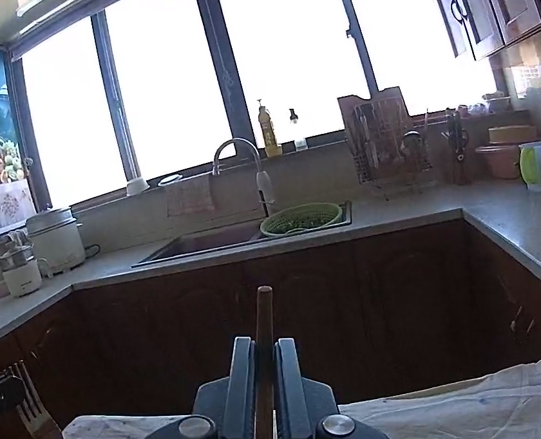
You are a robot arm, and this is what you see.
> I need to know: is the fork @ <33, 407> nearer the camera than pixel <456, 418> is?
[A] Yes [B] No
[A]
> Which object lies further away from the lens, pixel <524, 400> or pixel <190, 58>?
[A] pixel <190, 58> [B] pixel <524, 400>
[A]
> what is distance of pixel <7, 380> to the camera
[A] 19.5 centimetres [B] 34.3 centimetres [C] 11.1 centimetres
[A]
